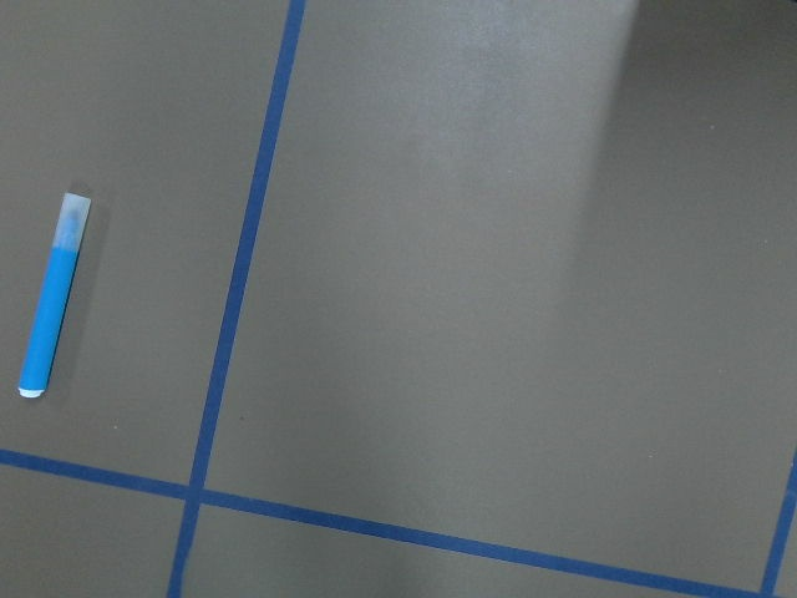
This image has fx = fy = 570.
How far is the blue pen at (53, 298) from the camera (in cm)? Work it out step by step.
Actual size ≈ 13.2 cm
Edge pixels: (29, 397), (78, 196)
Apparent size = √((78 − 29)² + (397 − 196)²) = 207 px
Distance = focal length × actual size / apparent size = 570 × 13.2 / 207 = 36.3 cm
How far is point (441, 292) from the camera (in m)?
0.38
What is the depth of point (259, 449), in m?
0.38
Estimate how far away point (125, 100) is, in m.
0.37
